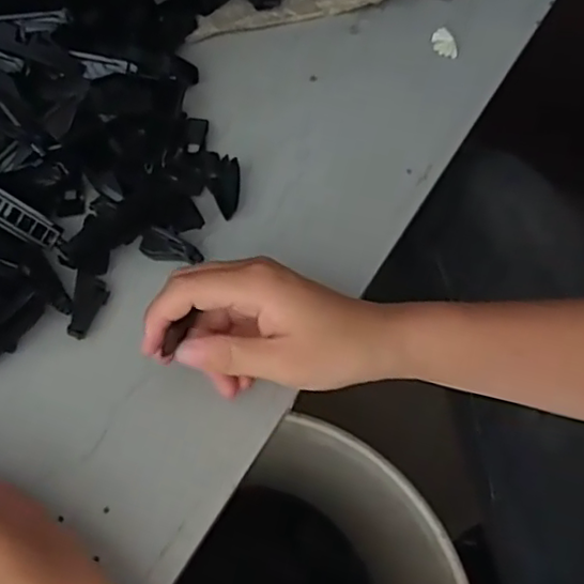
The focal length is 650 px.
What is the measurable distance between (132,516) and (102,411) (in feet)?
0.185

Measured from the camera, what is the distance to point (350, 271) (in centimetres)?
42.8

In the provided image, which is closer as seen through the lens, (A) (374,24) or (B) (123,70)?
(B) (123,70)

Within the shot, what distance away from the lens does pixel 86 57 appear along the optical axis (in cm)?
40.5

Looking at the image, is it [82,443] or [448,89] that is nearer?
[82,443]

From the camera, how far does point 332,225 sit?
434mm

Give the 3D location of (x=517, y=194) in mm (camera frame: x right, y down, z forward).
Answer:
(156, -71, 482)

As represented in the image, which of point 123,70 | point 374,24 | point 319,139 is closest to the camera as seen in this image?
point 123,70

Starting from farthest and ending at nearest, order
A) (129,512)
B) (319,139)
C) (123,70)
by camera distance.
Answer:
(319,139) → (123,70) → (129,512)

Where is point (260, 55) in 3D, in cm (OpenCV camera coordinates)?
(-2.4, -18.4, 48.9)

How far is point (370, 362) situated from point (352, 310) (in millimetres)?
27

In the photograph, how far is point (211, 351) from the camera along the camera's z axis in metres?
0.337

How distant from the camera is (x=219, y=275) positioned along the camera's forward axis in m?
0.325

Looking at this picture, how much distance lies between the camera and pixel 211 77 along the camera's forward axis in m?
0.474

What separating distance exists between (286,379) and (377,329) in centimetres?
5.2

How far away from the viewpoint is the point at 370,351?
1.122 ft

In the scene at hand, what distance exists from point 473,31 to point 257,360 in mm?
343

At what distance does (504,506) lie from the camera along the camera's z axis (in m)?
0.508

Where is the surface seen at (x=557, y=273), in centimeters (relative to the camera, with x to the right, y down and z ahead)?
(18.0, -1.6, 48.3)

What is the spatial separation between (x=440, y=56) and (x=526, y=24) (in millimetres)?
85

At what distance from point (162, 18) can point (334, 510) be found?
2.006 feet

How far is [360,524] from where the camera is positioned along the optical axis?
0.827 meters

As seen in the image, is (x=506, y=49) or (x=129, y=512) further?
(x=506, y=49)
